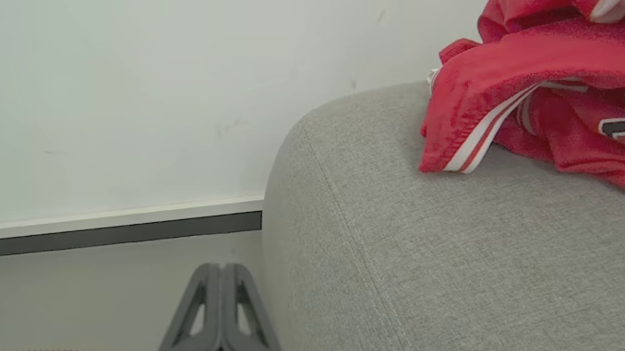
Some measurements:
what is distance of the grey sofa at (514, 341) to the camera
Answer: 21.3 cm
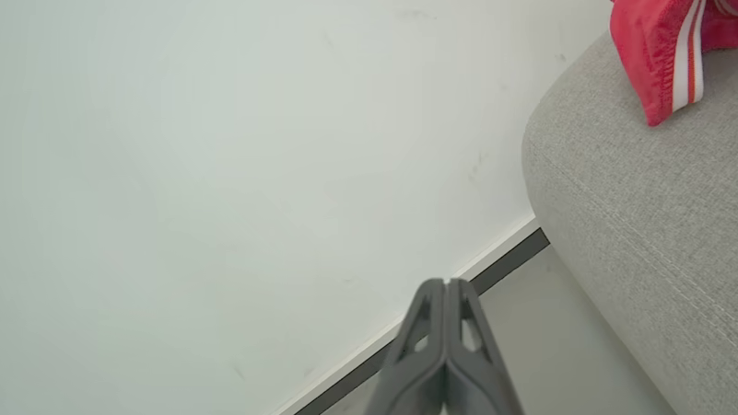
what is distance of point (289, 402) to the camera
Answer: 89.5 cm
